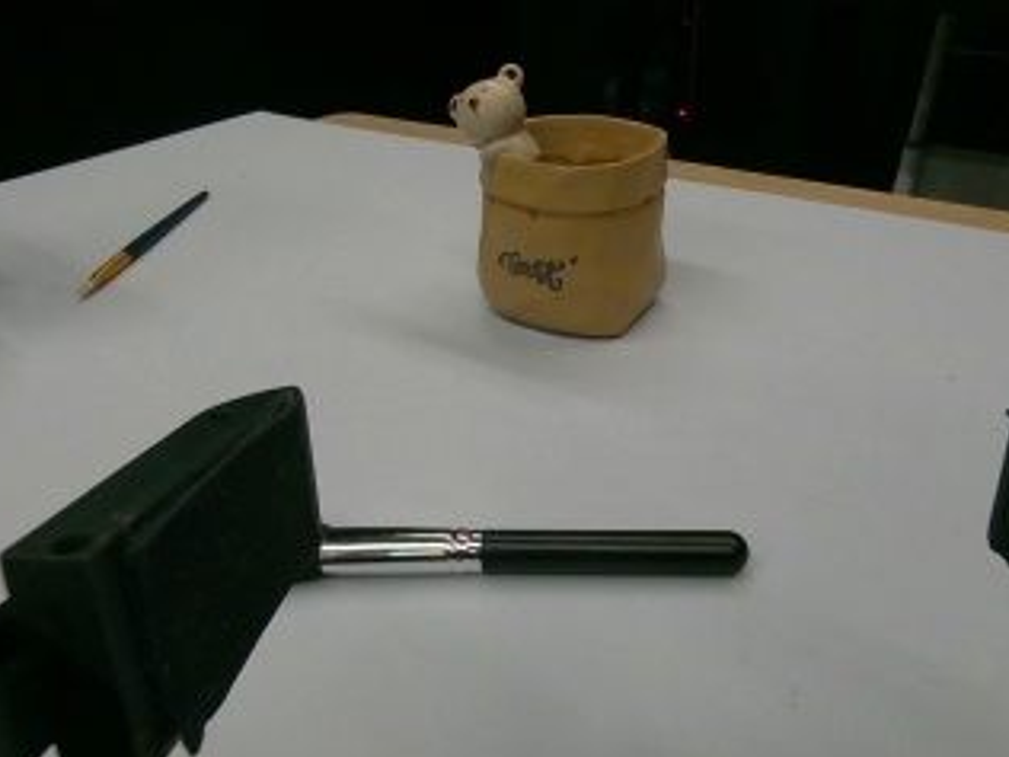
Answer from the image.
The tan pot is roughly 7.3 cm across.
